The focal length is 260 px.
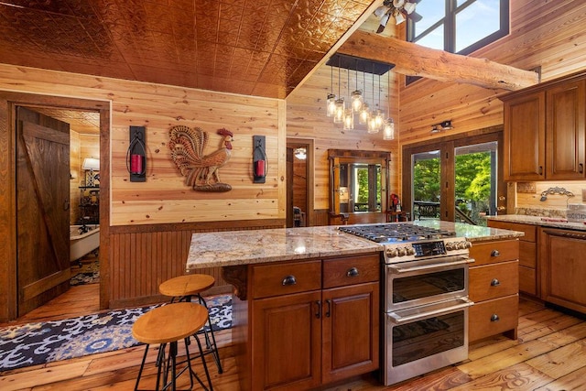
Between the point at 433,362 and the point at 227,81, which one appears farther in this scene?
the point at 227,81

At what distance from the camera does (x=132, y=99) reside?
2.95 m

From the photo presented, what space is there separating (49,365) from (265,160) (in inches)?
109

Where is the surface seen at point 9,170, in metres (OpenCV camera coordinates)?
(-2.90, -0.25, 2.62)

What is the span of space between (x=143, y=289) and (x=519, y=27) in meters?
6.20

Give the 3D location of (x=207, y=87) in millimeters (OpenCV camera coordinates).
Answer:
(-1050, -1325, 3141)

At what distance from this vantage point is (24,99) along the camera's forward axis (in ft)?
8.63

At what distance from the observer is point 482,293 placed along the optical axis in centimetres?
211

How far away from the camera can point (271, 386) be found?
151cm

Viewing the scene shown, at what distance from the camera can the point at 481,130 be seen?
4.09 meters

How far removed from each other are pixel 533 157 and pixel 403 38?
14.1ft

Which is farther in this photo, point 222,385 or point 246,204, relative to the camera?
point 246,204

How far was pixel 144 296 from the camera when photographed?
9.81ft

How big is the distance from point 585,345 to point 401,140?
14.1 feet

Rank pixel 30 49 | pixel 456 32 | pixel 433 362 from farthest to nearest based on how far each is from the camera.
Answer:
pixel 456 32
pixel 30 49
pixel 433 362

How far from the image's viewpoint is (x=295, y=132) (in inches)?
192

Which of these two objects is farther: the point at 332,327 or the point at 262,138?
the point at 262,138

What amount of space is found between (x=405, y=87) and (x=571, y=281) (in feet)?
14.5

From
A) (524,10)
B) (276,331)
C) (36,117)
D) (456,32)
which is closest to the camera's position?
(276,331)

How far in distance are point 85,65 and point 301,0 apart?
231cm

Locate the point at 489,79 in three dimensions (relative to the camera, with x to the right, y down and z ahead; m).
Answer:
(2.58, -1.53, 3.36)

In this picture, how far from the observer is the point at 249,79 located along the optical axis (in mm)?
2889

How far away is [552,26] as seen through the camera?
335 centimetres
